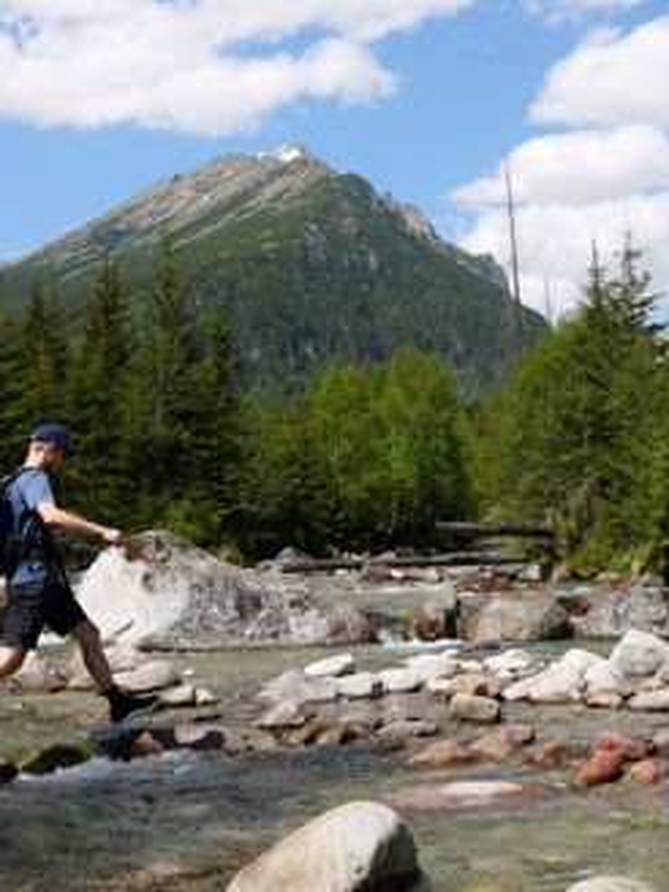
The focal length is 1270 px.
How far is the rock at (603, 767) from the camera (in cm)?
963.3
